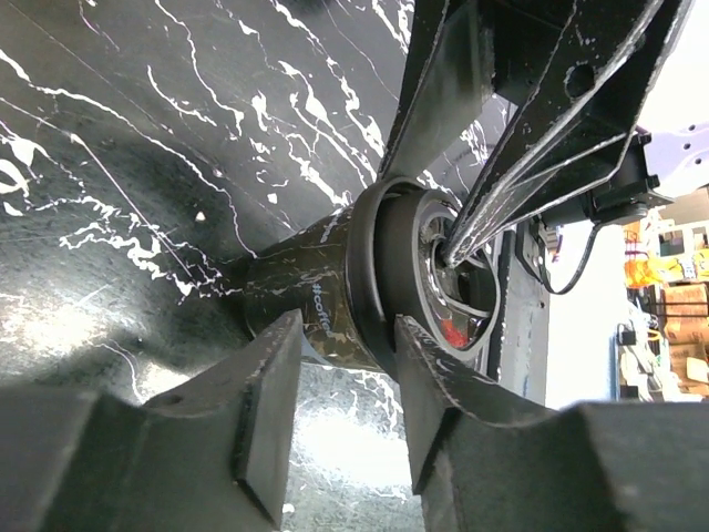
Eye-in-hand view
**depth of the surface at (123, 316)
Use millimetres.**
182 mm

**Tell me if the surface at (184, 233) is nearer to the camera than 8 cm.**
no

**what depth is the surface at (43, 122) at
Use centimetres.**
17 cm

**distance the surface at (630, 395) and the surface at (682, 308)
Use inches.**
134 in

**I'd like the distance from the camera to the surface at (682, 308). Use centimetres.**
344 cm

